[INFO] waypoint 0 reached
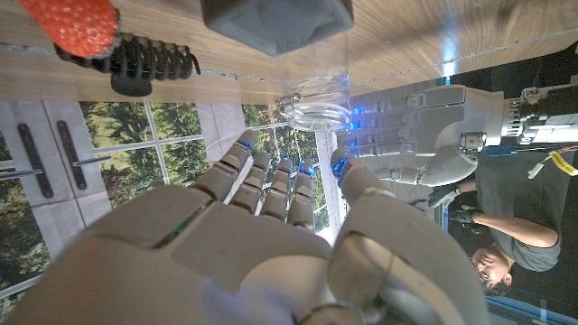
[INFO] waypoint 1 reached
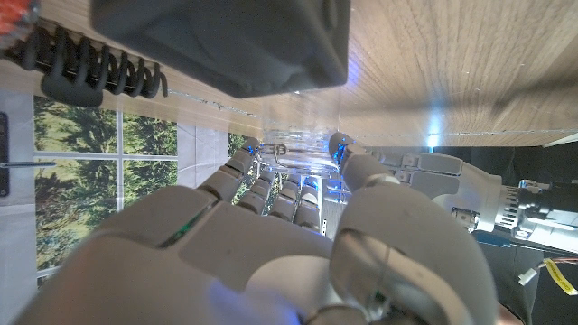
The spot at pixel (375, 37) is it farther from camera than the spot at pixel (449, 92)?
no
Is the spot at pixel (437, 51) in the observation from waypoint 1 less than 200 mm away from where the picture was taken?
yes
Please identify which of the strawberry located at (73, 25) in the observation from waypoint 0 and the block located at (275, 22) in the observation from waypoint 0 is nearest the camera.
block
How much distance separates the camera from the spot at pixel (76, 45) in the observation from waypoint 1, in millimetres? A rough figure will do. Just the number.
143
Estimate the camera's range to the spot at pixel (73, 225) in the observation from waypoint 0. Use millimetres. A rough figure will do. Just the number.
396
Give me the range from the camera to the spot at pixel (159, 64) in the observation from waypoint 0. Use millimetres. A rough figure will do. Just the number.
203
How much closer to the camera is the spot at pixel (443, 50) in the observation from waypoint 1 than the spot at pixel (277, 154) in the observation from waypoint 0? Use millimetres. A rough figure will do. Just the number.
650
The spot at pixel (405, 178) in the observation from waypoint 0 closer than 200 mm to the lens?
no
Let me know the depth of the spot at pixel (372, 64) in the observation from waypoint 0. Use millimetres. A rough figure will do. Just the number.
381
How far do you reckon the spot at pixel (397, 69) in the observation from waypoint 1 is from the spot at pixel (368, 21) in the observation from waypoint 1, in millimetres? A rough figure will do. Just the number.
66
